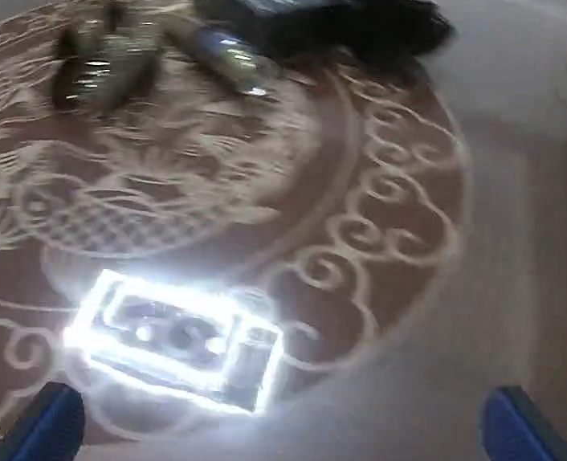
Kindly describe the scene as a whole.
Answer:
A brown surface bears a large round design with pale curling lines and a scale-like pattern. A rectangular object with brilliant white edges lies on the design, while blurry shiny items and a black object are near the top of the view. Two blue gripper tips appear at the lower left and lower right.
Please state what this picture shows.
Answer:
The picture shows a bright, white-edged rectangular object lying on a brown surface with a pale decorative pattern, with blue gripper tips at the lower corners.
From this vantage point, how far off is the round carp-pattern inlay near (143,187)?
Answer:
18.3 centimeters
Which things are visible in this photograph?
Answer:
A brown patterned surface, a brightly lit rectangular object, some shiny metallic-looking items, a black object and two blue gripper tips are visible.
